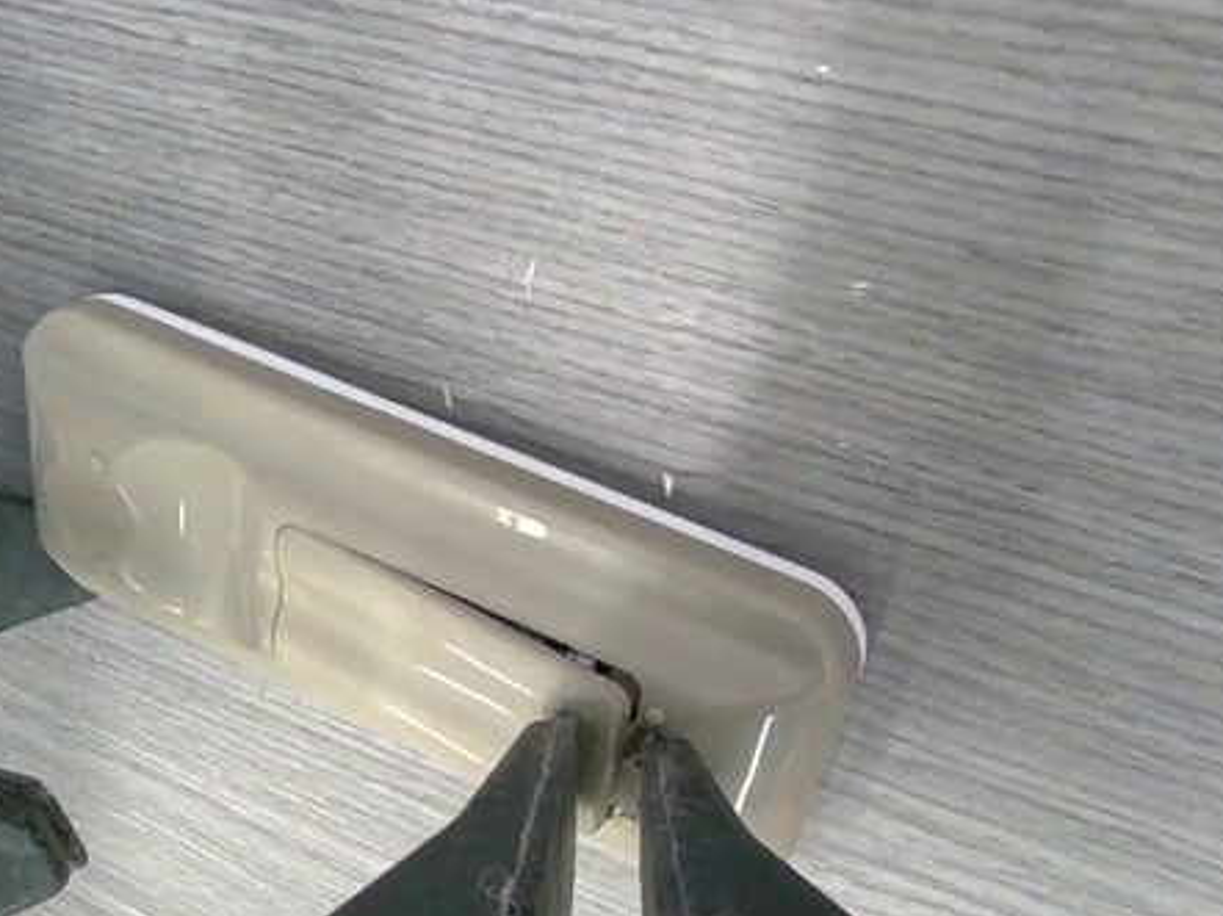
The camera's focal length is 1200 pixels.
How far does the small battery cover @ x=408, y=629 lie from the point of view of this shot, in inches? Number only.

6.3

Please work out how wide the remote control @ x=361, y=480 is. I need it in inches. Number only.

1.7

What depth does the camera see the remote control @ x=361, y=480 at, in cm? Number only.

16.0

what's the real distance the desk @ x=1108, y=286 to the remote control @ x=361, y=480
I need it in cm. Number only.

9.4

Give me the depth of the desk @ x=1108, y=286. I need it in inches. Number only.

4.9

